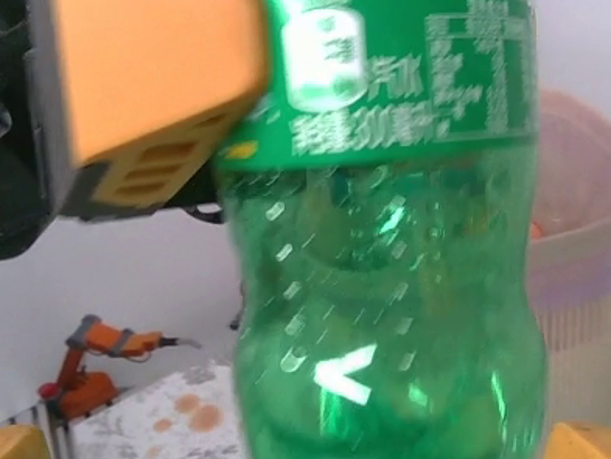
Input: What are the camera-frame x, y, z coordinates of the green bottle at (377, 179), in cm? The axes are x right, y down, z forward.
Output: (1.2, -0.8, 9.2)
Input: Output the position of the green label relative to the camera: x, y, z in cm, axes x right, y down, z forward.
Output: (1.6, -2.8, 8.7)
